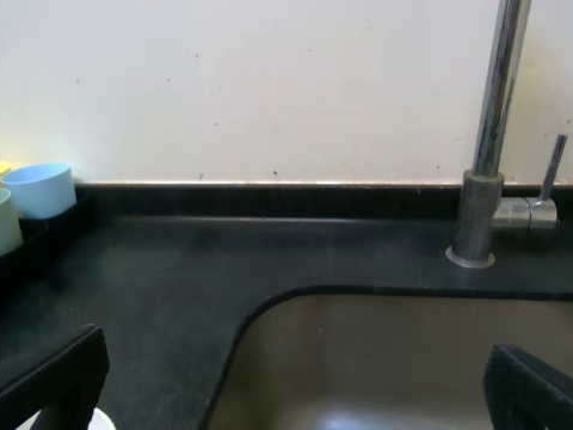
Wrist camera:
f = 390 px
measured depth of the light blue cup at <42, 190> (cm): 45.9
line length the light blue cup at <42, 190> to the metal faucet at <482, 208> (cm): 48.8
